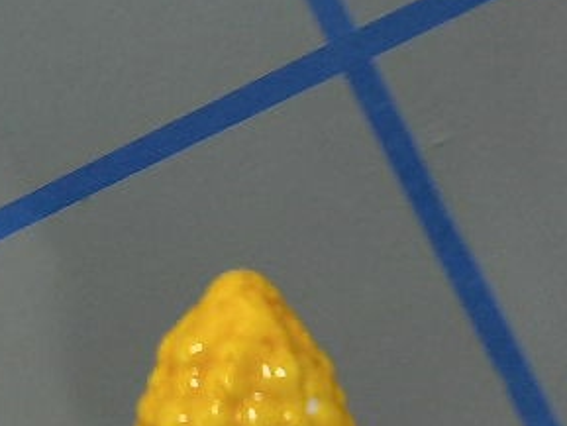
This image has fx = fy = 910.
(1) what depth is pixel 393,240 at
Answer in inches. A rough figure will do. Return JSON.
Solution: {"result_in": 12}
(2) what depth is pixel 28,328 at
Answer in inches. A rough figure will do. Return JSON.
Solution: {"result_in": 12}
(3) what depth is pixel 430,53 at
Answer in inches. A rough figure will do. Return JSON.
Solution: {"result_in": 11}
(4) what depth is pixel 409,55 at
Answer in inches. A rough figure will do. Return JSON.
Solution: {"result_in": 11}
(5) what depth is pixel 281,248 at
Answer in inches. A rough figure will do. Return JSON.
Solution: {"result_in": 12}
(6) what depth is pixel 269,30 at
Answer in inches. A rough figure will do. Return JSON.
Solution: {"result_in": 11}
